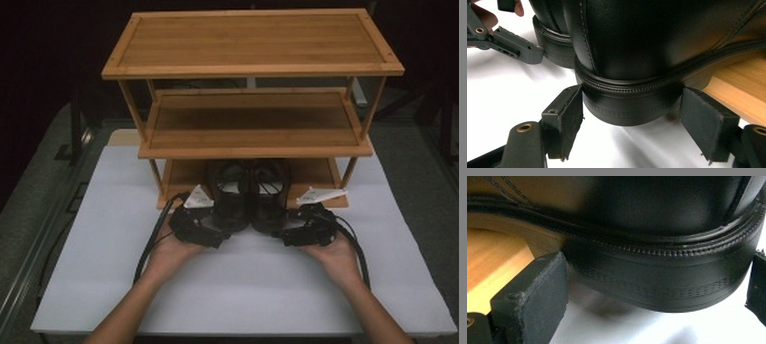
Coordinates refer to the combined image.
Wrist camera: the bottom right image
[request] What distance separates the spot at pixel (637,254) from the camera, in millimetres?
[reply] Around 74 millimetres.
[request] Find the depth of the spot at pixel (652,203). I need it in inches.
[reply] 2.9 inches from the camera.
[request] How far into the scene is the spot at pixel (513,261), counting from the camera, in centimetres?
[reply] Somewhere near 15.0 centimetres.
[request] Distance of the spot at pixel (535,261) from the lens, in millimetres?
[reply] Roughly 90 millimetres from the viewpoint.
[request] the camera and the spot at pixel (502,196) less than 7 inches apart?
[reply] Yes.
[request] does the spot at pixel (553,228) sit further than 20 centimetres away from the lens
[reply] No.
